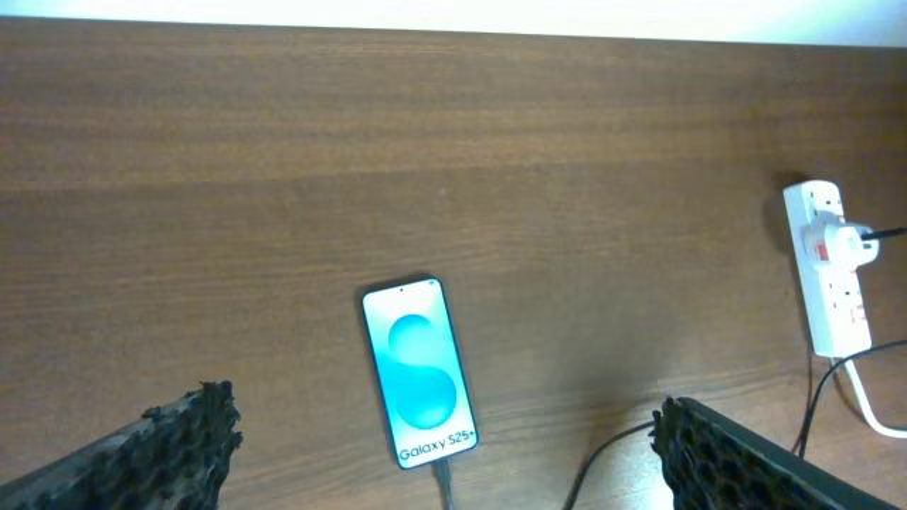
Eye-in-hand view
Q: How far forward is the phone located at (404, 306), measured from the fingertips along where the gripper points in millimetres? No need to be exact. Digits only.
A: 281
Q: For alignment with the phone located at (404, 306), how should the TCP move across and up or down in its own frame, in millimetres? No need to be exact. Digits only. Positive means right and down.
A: [-45, 151]
